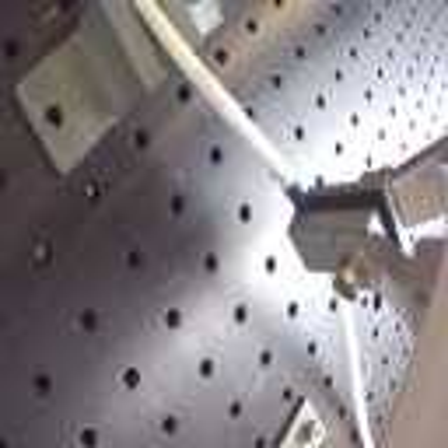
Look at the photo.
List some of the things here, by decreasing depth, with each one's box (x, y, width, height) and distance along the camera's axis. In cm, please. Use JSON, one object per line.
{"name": "gray metal bracket", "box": [14, 0, 206, 175], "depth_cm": 11.0}
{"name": "white rod", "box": [133, 0, 161, 189], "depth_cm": 10.5}

